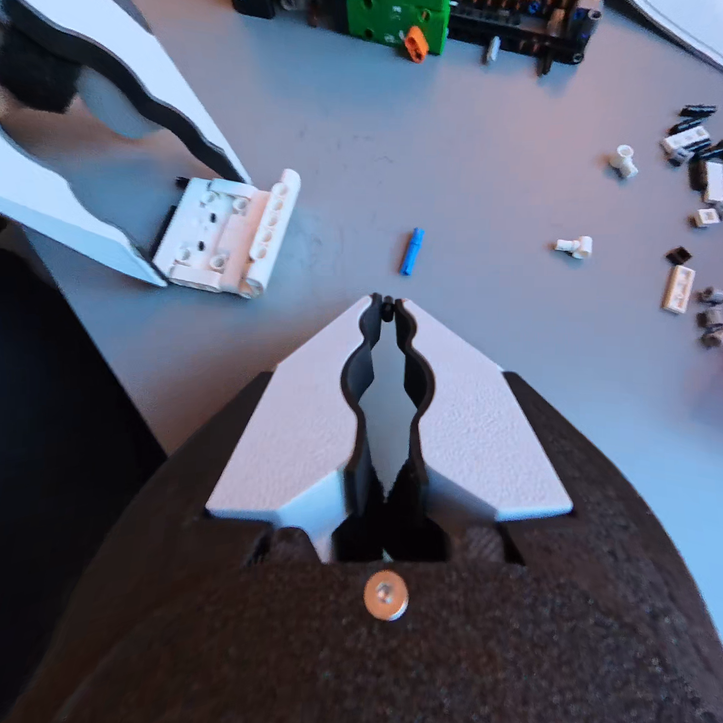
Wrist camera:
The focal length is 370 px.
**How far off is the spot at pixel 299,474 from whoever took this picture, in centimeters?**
7.3 cm

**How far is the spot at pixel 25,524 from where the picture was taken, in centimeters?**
17.0 cm

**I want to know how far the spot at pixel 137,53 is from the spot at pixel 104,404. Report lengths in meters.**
0.151 m

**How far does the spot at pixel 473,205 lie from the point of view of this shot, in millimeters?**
181 mm

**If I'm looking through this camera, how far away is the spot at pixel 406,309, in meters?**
0.122 m

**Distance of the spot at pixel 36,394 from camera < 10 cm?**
No

